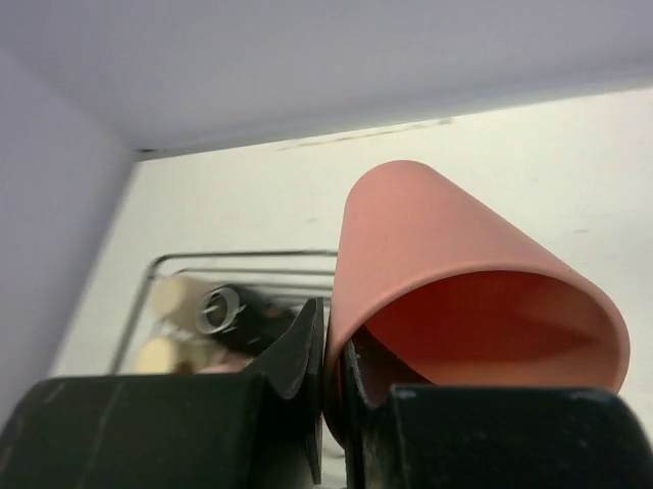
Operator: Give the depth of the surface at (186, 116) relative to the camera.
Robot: 725 mm
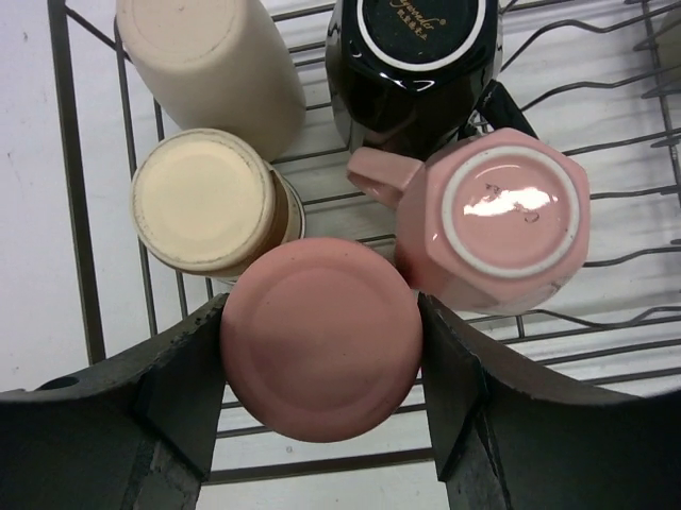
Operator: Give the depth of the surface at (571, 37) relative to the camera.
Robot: 280 mm
